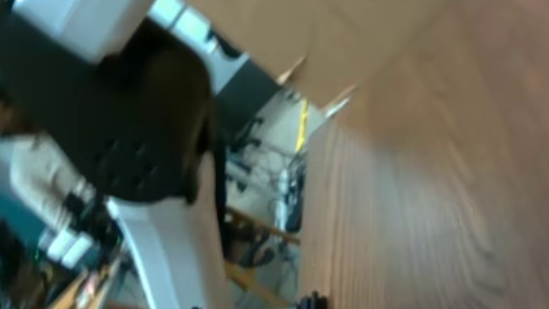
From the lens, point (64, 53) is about 22.9 centimetres away.
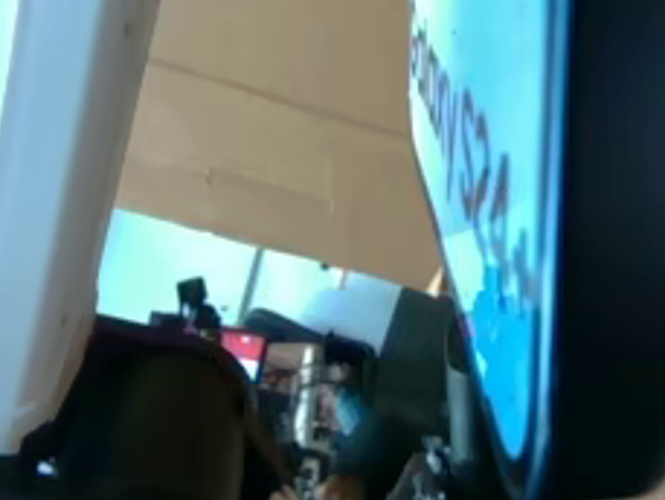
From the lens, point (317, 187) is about 95.4 centimetres away.
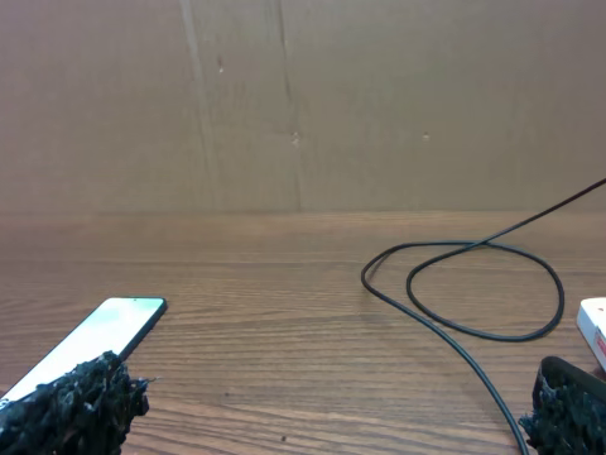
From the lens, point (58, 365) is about 38.6 centimetres away.
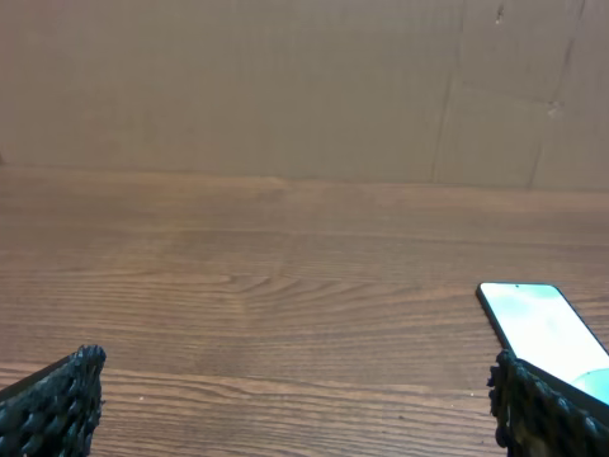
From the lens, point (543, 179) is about 60.7 centimetres away.
